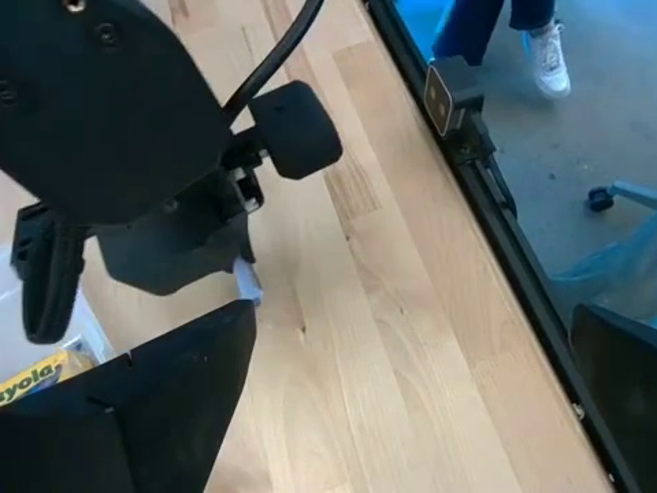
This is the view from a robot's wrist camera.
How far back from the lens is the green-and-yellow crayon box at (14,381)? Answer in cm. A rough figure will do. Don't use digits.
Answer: twenty-eight centimetres
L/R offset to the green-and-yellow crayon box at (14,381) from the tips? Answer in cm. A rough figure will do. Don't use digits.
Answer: left by twenty-four centimetres
